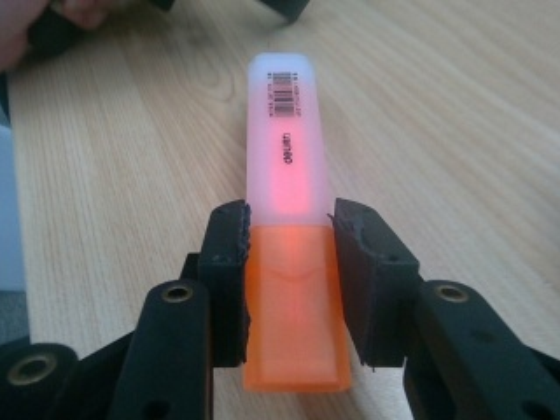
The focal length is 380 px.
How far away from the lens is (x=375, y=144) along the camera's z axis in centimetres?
15.4

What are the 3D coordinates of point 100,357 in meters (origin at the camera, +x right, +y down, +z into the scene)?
(-0.030, 0.025, 0.062)

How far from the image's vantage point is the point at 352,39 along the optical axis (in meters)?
0.20

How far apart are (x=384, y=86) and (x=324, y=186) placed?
88mm

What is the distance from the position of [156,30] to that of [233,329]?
0.20 meters

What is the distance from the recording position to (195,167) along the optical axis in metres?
0.15

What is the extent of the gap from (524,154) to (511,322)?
6.7 centimetres

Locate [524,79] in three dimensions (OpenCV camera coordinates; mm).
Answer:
(105, -57, 170)

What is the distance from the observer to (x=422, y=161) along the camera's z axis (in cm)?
14.8

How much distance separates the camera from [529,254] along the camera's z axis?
12.5 centimetres

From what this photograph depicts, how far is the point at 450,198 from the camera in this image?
0.14 m

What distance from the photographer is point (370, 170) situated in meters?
0.15

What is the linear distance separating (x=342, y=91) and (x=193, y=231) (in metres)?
0.09

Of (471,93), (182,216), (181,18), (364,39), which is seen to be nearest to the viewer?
(182,216)

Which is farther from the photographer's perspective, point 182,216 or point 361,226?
point 182,216

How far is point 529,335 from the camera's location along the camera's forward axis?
0.11 meters

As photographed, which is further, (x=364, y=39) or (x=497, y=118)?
(x=364, y=39)
